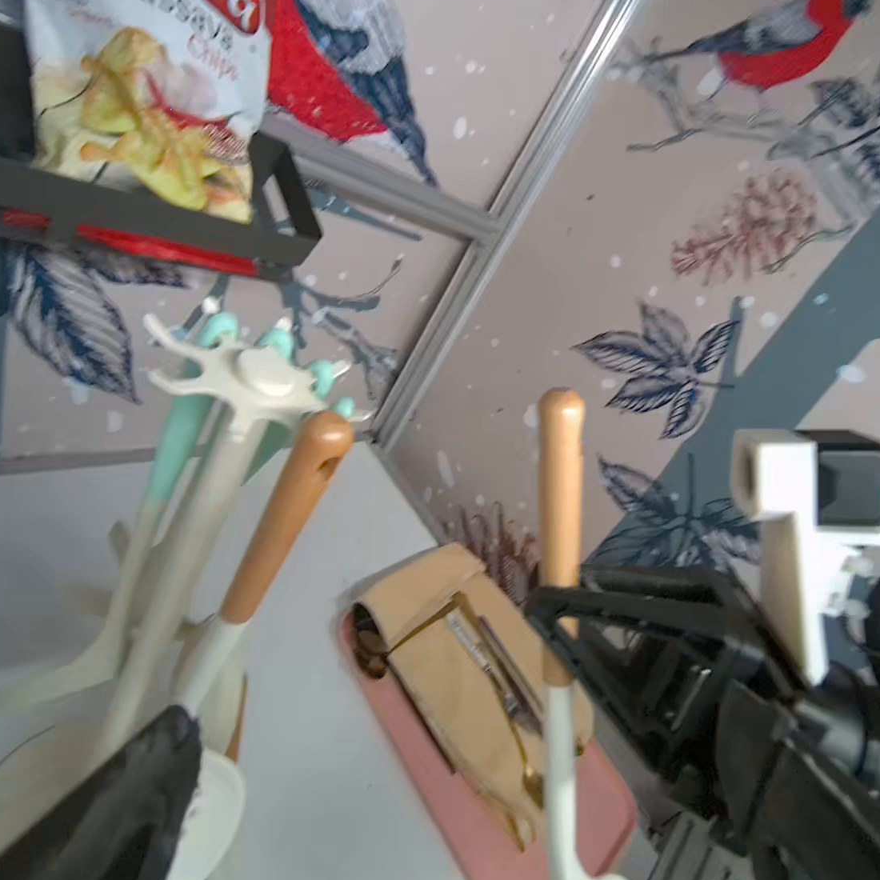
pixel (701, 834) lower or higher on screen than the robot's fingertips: lower
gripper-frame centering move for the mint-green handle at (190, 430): left by 13.5 centimeters, then down by 3.8 centimeters
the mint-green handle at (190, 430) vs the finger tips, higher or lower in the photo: higher
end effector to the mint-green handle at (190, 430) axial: 17.4 centimeters
